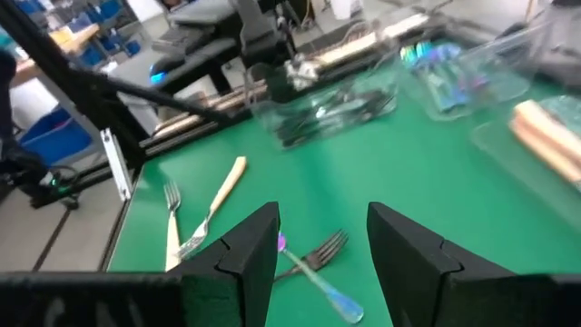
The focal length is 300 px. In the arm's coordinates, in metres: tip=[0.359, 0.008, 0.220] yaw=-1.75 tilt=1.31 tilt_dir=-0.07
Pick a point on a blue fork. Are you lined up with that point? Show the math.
Blue fork: at (323, 282)
Where the gripper would land if lowered straight down: below the picture
Error right in the picture ≈ -0.055 m
Error up in the picture ≈ 0.104 m
Picture right, in the arm's axes = (cos(yaw), sin(yaw)) = (cos(-1.75), sin(-1.75)) = (-0.178, -0.984)
Picture up, in the arm's axes = (-sin(yaw), cos(yaw)) = (0.984, -0.178)
Move = error right × picture right + error up × picture up = -0.055 × (-0.178, -0.984) + 0.104 × (0.984, -0.178) = (0.112, 0.036) m
Target = tip + move = (0.359, 0.008) + (0.112, 0.036) = (0.471, 0.044) m
Length of the move = √(0.112² + 0.036²) = 0.118 m
Lined up (within 0.02 m)? 0.118 ≥ 0.02, so no
